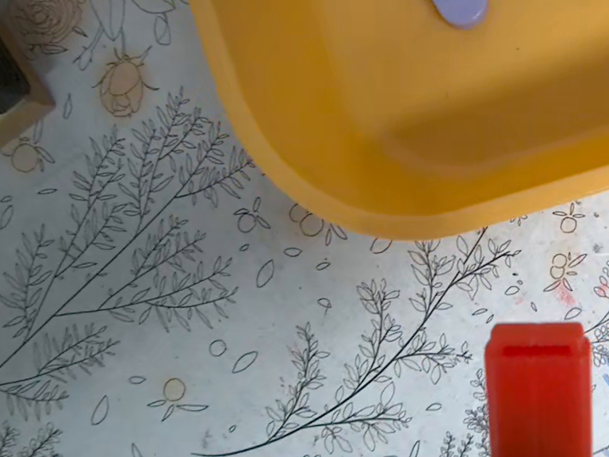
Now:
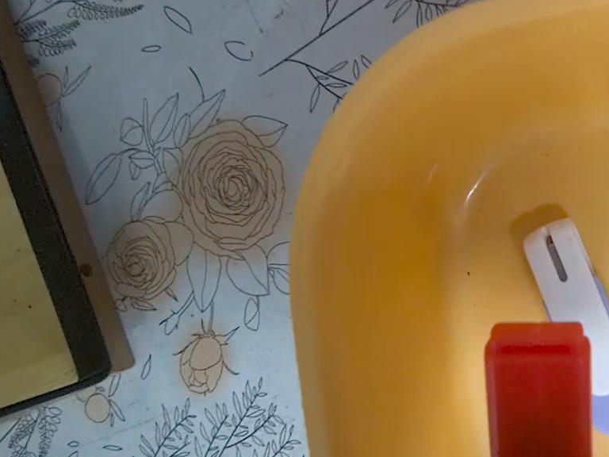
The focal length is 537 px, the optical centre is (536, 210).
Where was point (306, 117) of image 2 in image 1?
out of view
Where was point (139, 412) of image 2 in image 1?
[67, 151]
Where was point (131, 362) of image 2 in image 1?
[51, 104]
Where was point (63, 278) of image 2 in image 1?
out of view
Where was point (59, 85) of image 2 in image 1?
out of view
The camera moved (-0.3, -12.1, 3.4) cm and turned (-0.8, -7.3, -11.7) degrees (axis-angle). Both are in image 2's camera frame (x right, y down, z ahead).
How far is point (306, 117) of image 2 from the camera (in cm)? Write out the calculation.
Same point in image 1: out of view, so can't triangulate
Depth by eye ~ 17.2 cm
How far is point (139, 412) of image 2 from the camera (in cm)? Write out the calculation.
Same point in image 1: (67, 151)
Lens distortion: small, but non-square pixels can throw off triangulation
Depth by eye ~ 18.4 cm
